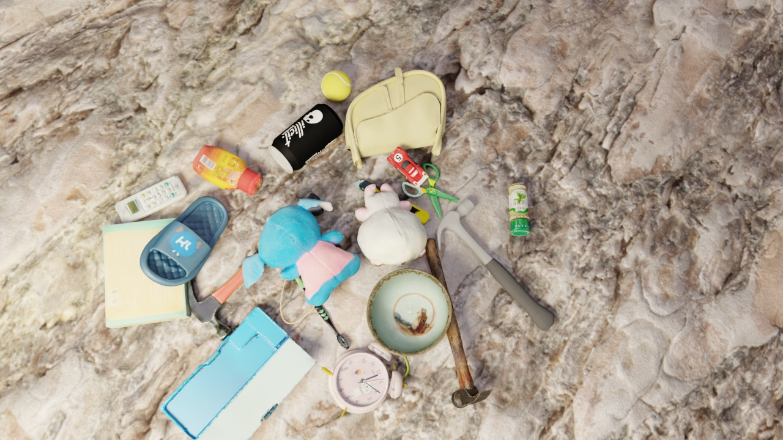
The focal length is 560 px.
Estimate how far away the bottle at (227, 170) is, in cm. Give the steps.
Edge pixels: (196, 154), (259, 188)
Physical span across the view ≈ 14.4 cm
Span in pixels = sqrt((259 - 196)^2 + (188 - 154)^2) = 72 px
Distance = focal length * physical span / span in pixels = 560 * 14.4 / 72 = 112.0 cm
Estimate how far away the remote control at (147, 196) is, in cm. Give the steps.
Edge pixels: (118, 215), (183, 184)
Physical span across the view ≈ 14.3 cm
Span in pixels = sqrt((183 - 118)^2 + (215 - 184)^2) = 72 px
Distance = focal length * physical span / span in pixels = 560 * 14.3 / 72 = 111.2 cm
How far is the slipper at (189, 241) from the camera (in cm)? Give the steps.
Edge pixels: (150, 279), (224, 205)
Physical span across the view ≈ 19.6 cm
Span in pixels = sqrt((224 - 150)^2 + (279 - 205)^2) = 105 px
Distance = focal length * physical span / span in pixels = 560 * 19.6 / 105 = 104.5 cm
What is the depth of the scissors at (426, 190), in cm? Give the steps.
Edge pixels: (423, 164), (456, 201)
Physical span across the view ≈ 10.7 cm
Span in pixels = sqrt((456 - 423)^2 + (201 - 164)^2) = 50 px
Distance = focal length * physical span / span in pixels = 560 * 10.7 / 50 = 119.8 cm
